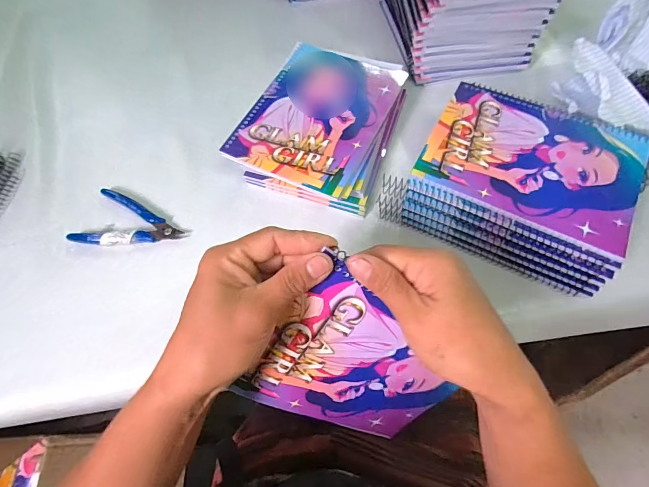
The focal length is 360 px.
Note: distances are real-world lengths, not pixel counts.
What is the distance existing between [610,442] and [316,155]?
1241 mm

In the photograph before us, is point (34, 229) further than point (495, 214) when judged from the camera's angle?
Yes

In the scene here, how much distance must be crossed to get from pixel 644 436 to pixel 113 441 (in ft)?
4.461

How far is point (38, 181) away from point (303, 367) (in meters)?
0.411

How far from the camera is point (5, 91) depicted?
1.654 ft

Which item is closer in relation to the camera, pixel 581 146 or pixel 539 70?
pixel 581 146

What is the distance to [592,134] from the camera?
1.190ft

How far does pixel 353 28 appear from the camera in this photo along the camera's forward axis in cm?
56.0

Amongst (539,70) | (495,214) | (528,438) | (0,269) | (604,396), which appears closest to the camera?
(528,438)

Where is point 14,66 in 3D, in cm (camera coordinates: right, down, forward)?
(-45.5, -26.0, 52.7)

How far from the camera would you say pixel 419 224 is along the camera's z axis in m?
0.385

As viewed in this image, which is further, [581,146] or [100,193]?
[100,193]

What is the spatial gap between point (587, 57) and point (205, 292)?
53.4cm

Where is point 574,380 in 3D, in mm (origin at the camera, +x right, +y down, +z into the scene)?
(570, 311, 818)

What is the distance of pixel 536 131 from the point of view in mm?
370

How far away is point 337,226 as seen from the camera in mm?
409

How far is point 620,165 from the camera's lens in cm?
34.7

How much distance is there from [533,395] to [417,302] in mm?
80

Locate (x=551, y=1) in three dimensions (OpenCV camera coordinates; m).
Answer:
(0.259, -0.276, 0.409)

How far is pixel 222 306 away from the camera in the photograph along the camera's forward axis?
0.209 meters

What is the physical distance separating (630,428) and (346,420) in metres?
1.155

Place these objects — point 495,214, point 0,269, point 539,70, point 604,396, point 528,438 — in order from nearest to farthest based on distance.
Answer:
point 528,438
point 495,214
point 0,269
point 539,70
point 604,396

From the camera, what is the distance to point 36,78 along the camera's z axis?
51.7 cm
